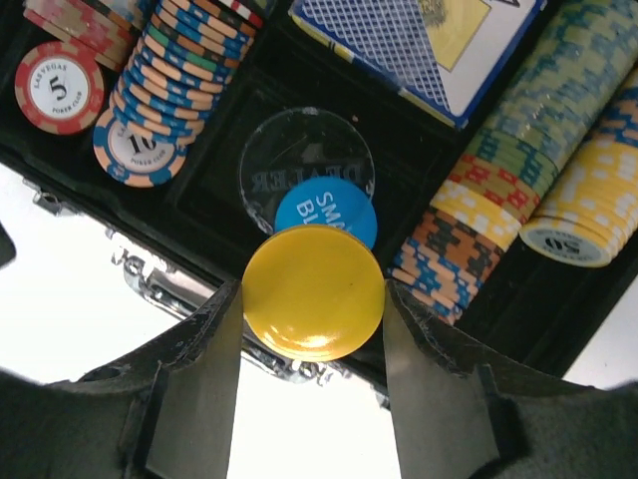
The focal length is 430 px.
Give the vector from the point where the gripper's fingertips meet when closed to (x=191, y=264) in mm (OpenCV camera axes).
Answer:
(-54, -6, 38)

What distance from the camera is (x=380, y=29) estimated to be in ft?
0.600

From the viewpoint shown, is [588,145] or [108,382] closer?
[108,382]

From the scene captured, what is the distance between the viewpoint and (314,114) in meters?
0.193

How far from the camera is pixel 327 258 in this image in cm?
14.1

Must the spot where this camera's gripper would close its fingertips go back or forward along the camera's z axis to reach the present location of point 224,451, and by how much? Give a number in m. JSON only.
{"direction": "back", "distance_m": 0.046}

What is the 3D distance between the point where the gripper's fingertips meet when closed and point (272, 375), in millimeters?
108

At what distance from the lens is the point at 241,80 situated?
0.188 m

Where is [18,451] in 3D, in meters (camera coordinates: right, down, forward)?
(-0.026, 0.018, 0.037)

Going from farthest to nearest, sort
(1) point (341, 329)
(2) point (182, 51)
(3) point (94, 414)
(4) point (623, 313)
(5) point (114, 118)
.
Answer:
1. (4) point (623, 313)
2. (5) point (114, 118)
3. (2) point (182, 51)
4. (1) point (341, 329)
5. (3) point (94, 414)

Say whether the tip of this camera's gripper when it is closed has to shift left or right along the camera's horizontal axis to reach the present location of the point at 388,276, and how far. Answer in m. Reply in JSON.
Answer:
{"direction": "right", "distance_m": 0.033}

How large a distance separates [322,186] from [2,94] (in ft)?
0.487

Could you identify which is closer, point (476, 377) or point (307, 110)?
point (476, 377)

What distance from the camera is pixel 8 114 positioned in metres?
0.191

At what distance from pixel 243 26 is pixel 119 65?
58 millimetres

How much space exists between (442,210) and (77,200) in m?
0.158

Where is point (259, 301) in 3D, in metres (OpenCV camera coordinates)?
(-0.020, 0.021, 0.146)

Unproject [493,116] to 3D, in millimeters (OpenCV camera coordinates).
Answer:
(76, -53, 185)

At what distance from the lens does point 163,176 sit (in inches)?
7.62

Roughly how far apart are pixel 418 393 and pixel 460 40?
0.155 meters

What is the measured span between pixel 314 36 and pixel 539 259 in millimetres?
156

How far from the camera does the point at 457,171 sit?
18.8 centimetres

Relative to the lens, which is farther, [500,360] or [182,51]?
[182,51]

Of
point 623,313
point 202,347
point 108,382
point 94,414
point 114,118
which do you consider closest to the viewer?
point 94,414

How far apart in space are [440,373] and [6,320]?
24.6 centimetres

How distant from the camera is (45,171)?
0.179 metres

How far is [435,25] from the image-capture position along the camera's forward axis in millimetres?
183
